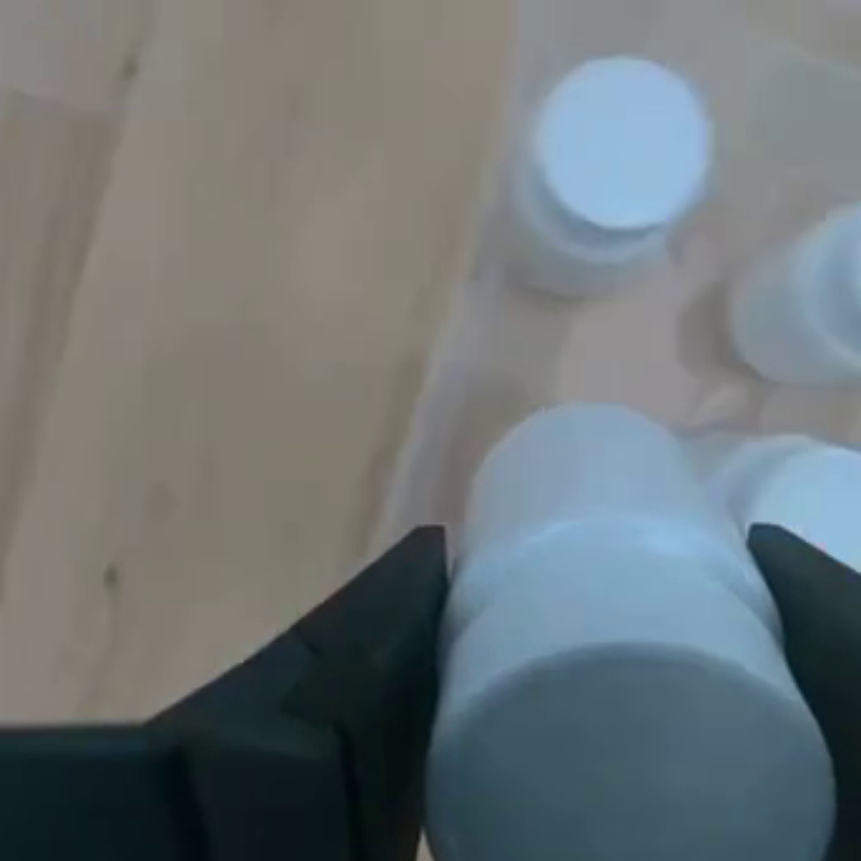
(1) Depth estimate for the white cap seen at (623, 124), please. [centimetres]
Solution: 17.2 centimetres
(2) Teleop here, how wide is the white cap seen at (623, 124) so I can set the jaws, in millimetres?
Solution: 39 millimetres
